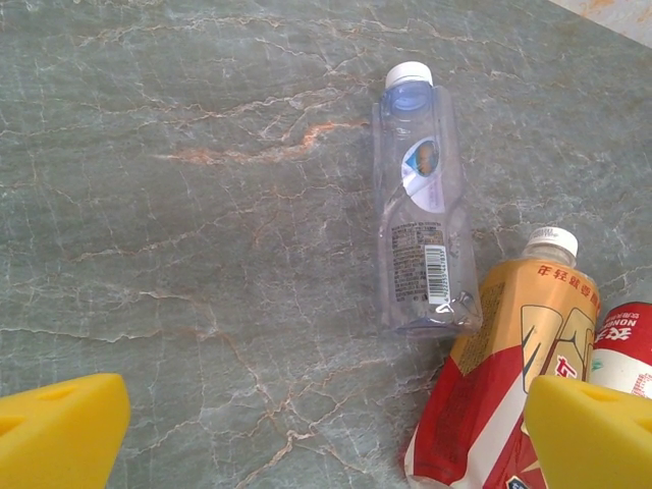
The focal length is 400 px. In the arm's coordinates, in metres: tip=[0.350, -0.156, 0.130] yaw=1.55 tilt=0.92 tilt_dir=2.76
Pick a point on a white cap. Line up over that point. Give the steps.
White cap: pixel (409, 72)
Going straight down, the gripper lands at: (229, 402)
Error right in the image: about 0.095 m
Error up in the image: about 0.203 m
Image right, in the arm's axes = (cos(yaw), sin(yaw)) = (cos(1.55), sin(1.55)) = (0.021, 1.000)
Image up, in the arm's axes = (-sin(yaw), cos(yaw)) = (-1.000, 0.021)
Move = error right * image right + error up * image up = 0.095 * (0.021, 1.000) + 0.203 * (-1.000, 0.021) = (-0.201, 0.099) m
Target = tip + move = (0.350, -0.156) + (-0.201, 0.099) = (0.149, -0.057) m
Distance to move = sqrt((-0.201)^2 + 0.099^2) = 0.224 m
Lined up before moving (within 0.02 m)? 0.224 >= 0.02, so no
